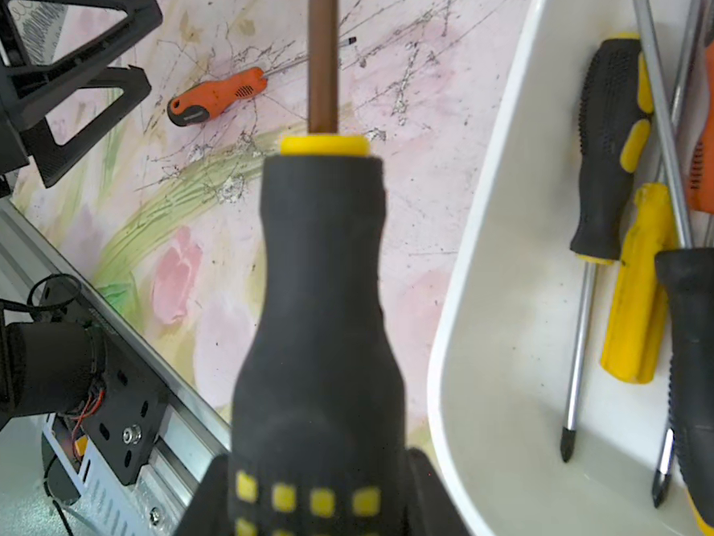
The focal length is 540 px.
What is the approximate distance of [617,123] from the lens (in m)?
0.212

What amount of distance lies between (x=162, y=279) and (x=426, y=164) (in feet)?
0.749

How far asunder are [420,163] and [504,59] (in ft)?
0.209

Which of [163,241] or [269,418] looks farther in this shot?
[163,241]

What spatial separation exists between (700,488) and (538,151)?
0.113m

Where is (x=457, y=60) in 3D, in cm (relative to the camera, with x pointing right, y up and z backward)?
(5.2, 10.3, -27.7)

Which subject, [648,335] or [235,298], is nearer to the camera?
[648,335]

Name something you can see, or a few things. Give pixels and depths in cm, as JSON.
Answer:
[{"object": "black screwdriver", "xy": [322, 285], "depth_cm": 7.2}]

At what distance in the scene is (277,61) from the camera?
35.2 centimetres

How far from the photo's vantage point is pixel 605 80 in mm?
212

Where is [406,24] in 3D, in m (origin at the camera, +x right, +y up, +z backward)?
(0.028, 0.130, -0.296)

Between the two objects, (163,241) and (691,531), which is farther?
(163,241)

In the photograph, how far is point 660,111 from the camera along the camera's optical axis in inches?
7.88

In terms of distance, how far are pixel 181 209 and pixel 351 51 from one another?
175 millimetres

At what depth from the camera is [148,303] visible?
41.3 cm

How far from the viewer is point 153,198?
42.2cm

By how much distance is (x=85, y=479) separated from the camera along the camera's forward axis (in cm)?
43.2

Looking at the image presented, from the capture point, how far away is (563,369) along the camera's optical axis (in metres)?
0.244
